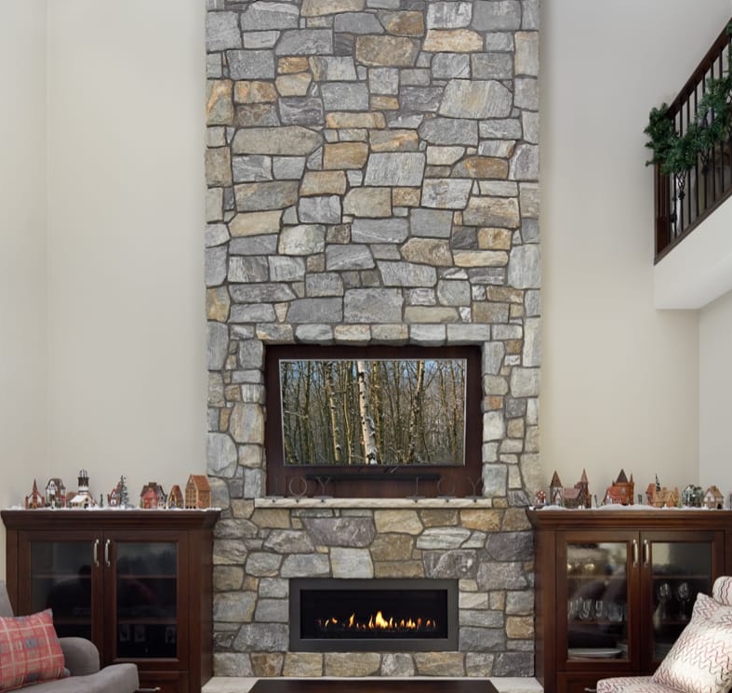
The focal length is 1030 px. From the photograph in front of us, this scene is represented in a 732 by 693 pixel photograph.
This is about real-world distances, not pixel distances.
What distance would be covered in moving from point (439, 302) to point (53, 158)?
2.74 meters

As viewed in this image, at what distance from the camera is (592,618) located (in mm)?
6136

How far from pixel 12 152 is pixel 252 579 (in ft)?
9.78

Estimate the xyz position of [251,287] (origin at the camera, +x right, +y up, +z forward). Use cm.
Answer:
(-72, 37, 656)

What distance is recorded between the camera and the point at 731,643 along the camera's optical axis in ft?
15.0

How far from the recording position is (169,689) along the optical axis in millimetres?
6030

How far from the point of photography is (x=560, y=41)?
22.7 feet

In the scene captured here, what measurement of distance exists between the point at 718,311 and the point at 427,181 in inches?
78.9

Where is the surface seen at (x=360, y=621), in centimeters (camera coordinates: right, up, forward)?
(-3, -171, 645)

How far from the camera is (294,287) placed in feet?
21.5

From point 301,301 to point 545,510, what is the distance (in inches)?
77.7

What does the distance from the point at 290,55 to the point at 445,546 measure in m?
3.27

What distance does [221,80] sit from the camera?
662cm

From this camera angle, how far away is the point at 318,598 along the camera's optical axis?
21.2ft

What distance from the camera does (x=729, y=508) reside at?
249 inches

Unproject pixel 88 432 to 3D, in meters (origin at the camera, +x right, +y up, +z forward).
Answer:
(-1.81, -0.56, 6.77)

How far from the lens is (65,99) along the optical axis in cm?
690

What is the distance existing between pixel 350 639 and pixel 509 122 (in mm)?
3408
